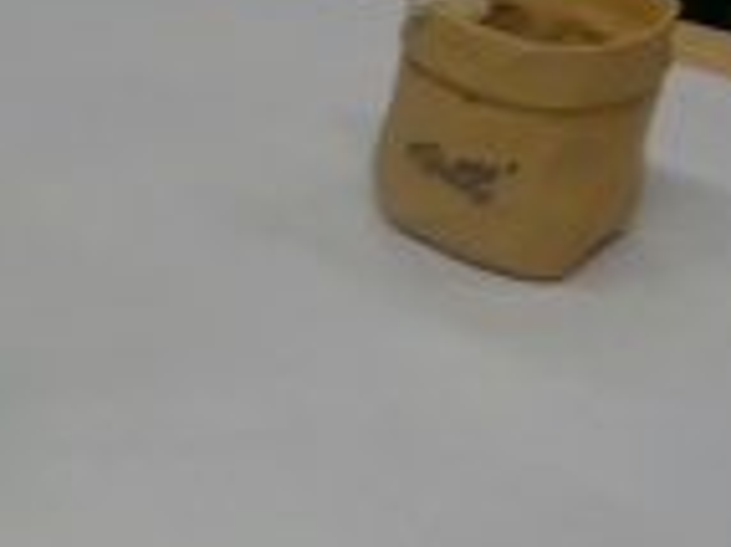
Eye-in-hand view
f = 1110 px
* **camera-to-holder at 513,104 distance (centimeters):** 32.2
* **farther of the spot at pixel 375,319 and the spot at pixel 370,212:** spot at pixel 370,212
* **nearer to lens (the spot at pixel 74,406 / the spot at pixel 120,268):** spot at pixel 74,406
